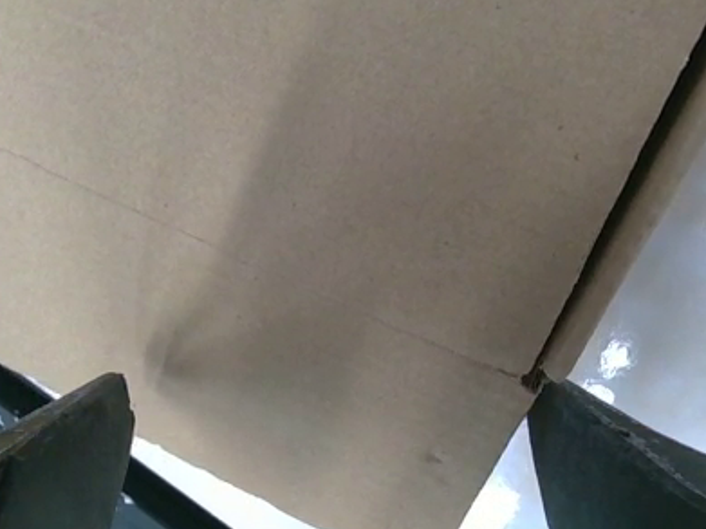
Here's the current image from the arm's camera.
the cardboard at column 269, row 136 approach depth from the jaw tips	0.03 m.
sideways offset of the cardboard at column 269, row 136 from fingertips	0.01 m to the left.
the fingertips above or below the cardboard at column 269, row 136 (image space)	Below.
